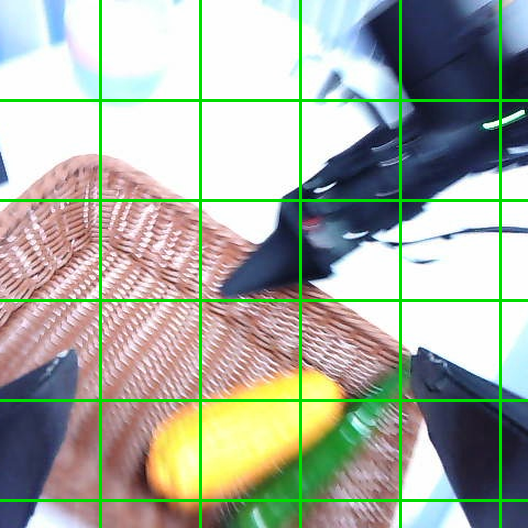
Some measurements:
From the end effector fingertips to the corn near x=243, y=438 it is seven inches.
